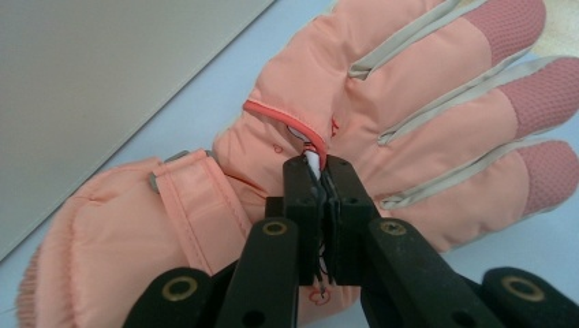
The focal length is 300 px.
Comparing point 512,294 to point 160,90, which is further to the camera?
point 160,90

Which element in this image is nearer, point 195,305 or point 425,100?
point 195,305

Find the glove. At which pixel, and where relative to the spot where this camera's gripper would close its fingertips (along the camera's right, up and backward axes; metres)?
(355,130), offset (0.019, 0.020, -0.010)

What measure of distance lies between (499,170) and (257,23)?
148 mm

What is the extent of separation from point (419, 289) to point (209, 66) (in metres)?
0.16

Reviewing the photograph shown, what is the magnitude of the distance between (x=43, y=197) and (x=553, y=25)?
0.29 metres

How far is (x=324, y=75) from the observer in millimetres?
111

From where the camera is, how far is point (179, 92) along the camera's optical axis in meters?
0.17

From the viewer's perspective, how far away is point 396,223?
0.07 metres

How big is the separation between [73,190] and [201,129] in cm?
7.4

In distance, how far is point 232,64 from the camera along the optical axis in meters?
0.17

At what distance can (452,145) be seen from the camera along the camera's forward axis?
106mm

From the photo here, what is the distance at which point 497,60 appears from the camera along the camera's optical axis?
106mm

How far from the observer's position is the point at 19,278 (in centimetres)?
14.2

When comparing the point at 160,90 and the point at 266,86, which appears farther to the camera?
the point at 160,90

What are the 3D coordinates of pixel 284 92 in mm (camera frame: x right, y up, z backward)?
(-2, 27, -111)

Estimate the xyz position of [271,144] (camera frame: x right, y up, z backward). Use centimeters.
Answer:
(-0.7, 0.8, -11.7)

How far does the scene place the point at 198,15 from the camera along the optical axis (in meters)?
0.15
